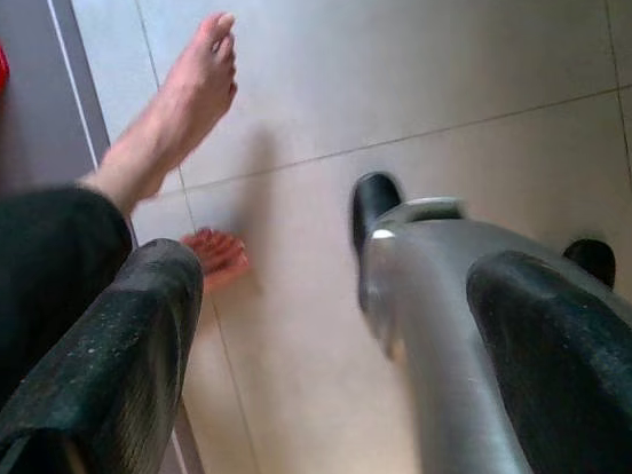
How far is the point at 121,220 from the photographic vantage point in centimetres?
36.7

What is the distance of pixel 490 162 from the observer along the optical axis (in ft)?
2.02

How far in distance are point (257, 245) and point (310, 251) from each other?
0.07 meters

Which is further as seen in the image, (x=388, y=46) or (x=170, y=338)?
(x=388, y=46)

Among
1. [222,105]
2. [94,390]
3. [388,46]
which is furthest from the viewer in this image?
[388,46]

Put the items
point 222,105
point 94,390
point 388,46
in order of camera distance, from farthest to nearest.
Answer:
point 388,46 → point 222,105 → point 94,390

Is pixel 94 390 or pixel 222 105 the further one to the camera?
pixel 222 105

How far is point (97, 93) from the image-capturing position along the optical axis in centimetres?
63.1

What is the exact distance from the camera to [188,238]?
60.4 centimetres

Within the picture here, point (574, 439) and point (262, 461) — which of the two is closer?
point (574, 439)

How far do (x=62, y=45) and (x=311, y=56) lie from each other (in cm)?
33.7

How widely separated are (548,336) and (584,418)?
0.041ft

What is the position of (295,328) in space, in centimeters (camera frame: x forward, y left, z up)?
(65.6, 2.9, -12.8)

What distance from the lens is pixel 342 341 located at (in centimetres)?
65.7

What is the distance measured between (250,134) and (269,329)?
271 mm

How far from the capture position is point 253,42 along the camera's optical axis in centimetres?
61.1

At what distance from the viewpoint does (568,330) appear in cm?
6.9

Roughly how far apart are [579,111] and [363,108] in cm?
27.7

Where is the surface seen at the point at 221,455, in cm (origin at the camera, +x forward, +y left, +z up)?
(68.9, 14.2, -32.7)

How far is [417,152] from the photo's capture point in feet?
2.03

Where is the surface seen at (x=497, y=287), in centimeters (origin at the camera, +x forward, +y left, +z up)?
(9.0, -3.5, -1.0)

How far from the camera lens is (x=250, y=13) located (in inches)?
23.90

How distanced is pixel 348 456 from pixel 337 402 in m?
0.09
